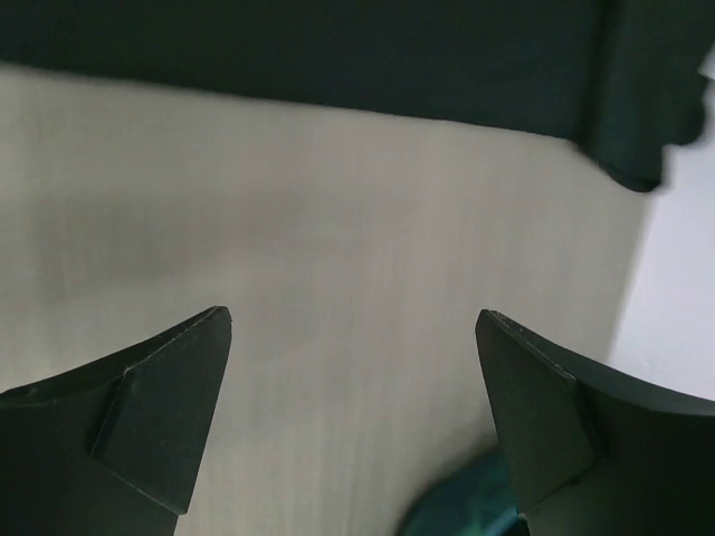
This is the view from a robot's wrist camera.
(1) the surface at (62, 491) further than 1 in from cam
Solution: Yes.
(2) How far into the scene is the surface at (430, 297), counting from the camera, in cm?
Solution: 30.7 cm.
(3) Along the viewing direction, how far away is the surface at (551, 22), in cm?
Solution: 29.0 cm.
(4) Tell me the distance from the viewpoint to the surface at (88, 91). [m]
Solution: 0.161 m.
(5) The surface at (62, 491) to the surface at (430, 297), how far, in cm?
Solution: 25.9 cm.
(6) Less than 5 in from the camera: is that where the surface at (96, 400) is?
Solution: Yes.
